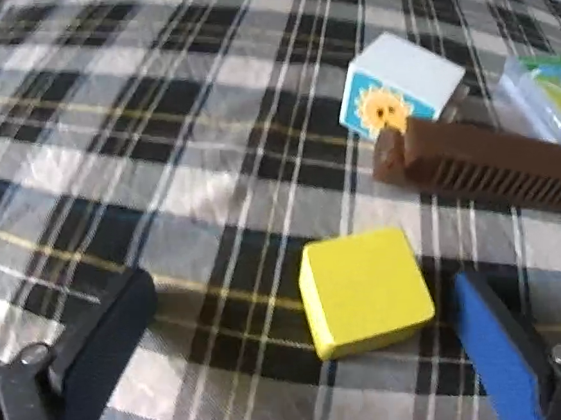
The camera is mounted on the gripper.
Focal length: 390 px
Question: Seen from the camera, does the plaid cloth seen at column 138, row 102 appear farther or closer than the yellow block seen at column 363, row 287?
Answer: Farther

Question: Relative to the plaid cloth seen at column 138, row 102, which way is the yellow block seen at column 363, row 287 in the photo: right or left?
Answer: Right

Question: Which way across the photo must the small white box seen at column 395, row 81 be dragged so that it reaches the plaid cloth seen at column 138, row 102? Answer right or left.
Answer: Left

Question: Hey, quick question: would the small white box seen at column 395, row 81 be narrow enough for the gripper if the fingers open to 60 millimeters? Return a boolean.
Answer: True

